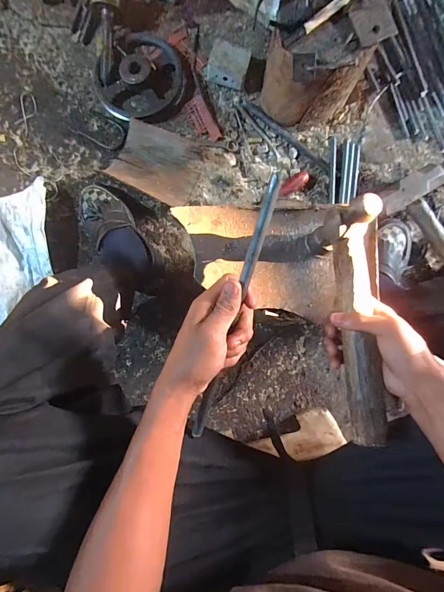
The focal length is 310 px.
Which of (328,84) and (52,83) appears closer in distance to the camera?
(328,84)

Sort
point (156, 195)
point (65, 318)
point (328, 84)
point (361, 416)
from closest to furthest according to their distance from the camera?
point (361, 416) → point (65, 318) → point (328, 84) → point (156, 195)

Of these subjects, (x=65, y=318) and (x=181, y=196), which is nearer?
(x=65, y=318)

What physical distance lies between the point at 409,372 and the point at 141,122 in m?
0.69

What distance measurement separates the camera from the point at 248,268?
0.30 m

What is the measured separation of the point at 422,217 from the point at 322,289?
1.268ft

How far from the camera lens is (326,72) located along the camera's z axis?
54.2cm

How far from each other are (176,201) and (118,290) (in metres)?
0.27

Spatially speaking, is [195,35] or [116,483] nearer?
[116,483]

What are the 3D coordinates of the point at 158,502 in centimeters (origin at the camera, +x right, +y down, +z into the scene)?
(-6.0, 19.4, 29.1)

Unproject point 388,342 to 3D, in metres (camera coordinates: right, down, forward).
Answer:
(0.175, 0.048, 0.325)

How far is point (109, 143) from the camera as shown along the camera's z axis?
703 mm

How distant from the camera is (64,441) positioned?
0.985 ft

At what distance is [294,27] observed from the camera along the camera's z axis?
0.52m

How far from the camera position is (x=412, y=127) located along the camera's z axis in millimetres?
696

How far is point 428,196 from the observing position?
714 mm

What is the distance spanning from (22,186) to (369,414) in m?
0.80

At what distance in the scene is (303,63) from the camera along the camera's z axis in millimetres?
530

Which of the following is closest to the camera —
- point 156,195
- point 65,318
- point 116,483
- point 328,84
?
point 116,483

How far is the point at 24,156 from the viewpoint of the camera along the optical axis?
27.57 inches

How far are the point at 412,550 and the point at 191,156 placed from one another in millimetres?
741

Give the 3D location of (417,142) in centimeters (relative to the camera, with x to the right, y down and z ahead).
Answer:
(44.2, -34.7, 70.2)

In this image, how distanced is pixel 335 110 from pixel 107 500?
811mm
